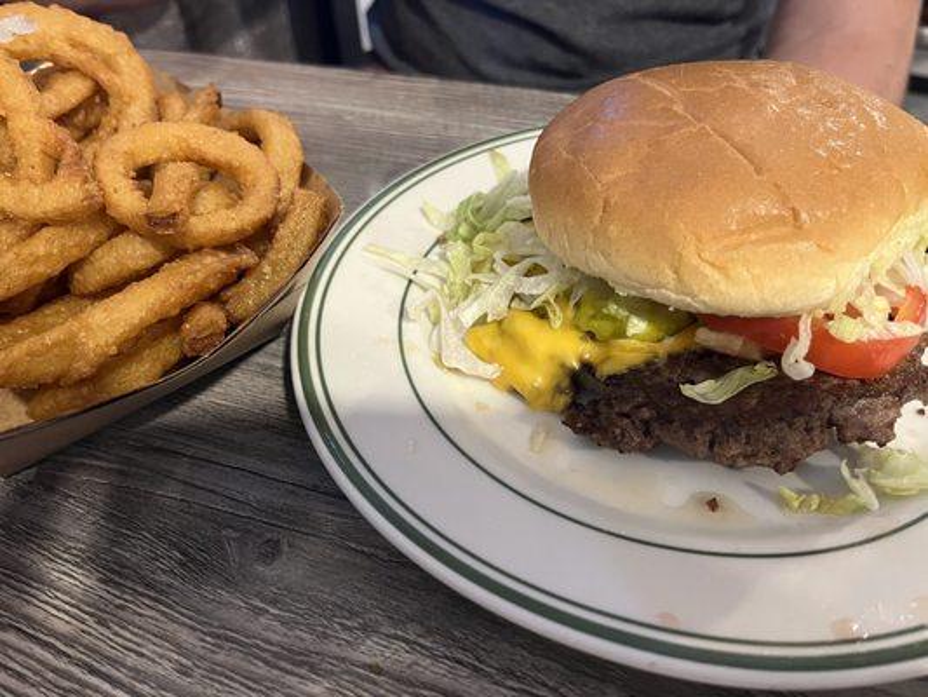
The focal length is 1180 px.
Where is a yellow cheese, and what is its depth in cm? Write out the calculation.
Location: (558, 356)
Edges: (474, 352), (692, 347)
Size in pixels = √((692 − 474)² + (352 − 347)²) = 218 px
Actual size ≈ 6.3 cm
Distance = focal length × actual size / size in pixels = 1180 × 6.3 / 218 = 34.1 cm
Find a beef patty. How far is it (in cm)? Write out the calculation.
Location: (746, 415)
Edges: (564, 415), (927, 398)
Size in pixels = √((927 − 564)² + (415 − 398)²) = 363 px
Actual size ≈ 9.7 cm
Distance = focal length × actual size / size in pixels = 1180 × 9.7 / 363 = 31.5 cm
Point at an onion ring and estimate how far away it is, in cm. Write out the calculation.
Location: (197, 152)
Edges: (96, 161), (275, 197)
Size in pixels = √((275 − 96)² + (197 − 161)²) = 183 px
Actual size ≈ 5.4 cm
Distance = focal length × actual size / size in pixels = 1180 × 5.4 / 183 = 34.8 cm
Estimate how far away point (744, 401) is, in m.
0.315
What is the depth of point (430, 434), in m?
0.320
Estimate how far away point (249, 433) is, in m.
0.343
